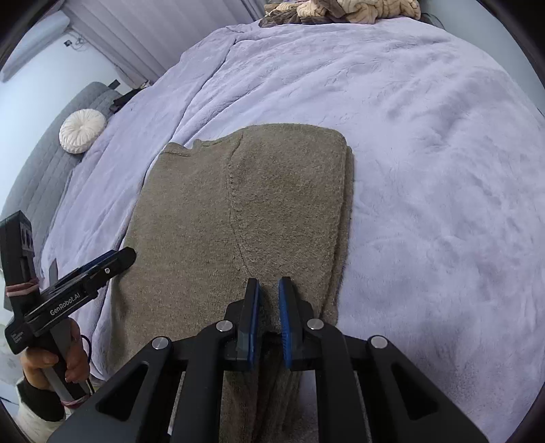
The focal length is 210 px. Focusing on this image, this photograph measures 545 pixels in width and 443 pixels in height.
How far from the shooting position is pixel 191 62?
0.675 m

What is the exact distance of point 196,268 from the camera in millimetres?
143

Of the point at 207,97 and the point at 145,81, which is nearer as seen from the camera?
the point at 207,97

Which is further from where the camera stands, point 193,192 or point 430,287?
point 193,192

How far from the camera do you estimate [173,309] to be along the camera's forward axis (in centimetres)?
13.6

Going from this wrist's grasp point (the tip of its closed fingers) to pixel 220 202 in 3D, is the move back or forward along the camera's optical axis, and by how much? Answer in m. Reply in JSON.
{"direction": "forward", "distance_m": 0.026}

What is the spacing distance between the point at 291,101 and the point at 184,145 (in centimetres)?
19.6

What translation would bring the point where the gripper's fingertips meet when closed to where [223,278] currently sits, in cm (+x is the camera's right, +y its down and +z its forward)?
(-2.9, -0.7, 0.2)

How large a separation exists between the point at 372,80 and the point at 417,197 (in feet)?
0.628

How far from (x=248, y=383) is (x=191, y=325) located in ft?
0.184

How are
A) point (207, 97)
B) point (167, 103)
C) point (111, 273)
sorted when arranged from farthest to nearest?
1. point (167, 103)
2. point (207, 97)
3. point (111, 273)

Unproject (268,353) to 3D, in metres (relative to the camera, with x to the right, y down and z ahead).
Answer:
(0.001, 0.069, 0.107)

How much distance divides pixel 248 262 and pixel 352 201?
86mm

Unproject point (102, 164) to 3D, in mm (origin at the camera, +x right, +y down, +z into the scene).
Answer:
(-568, -235, 527)

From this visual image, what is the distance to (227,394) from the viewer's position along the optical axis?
88 mm

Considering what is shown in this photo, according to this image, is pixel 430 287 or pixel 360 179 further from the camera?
pixel 360 179

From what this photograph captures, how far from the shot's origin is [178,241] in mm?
159

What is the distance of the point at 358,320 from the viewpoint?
0.106 meters

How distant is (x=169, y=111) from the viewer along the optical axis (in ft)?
1.426

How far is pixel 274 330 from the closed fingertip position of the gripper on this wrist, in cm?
2.8

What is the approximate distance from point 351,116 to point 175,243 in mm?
216

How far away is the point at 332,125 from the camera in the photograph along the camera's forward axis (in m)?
0.192

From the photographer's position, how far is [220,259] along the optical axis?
0.137m

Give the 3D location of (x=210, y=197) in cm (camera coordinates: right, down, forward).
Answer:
(-4.5, -2.9, 16.2)

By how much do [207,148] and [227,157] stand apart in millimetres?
63

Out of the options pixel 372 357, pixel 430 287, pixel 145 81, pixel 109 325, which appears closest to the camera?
pixel 372 357

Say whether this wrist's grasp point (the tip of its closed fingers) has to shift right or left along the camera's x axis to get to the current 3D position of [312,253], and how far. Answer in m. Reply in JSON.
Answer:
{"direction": "right", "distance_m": 0.026}
